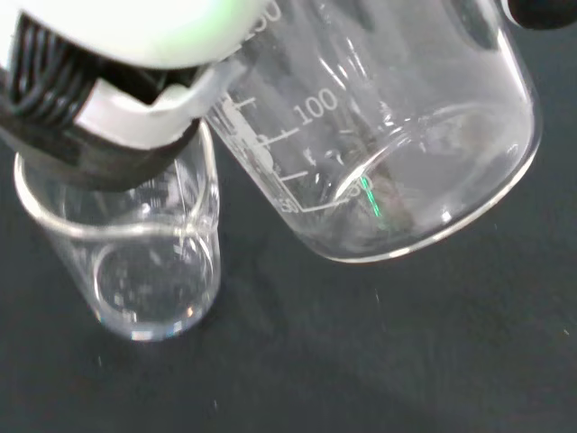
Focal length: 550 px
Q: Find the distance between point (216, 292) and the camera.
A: 11.0 inches
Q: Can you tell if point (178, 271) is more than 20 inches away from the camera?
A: no
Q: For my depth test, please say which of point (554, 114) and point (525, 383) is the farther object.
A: point (554, 114)
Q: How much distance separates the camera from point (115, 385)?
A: 10.0 inches
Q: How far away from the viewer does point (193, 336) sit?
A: 10.6 inches
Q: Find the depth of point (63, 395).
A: 9.9 inches
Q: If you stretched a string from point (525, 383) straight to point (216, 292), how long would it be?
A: 6.1 inches
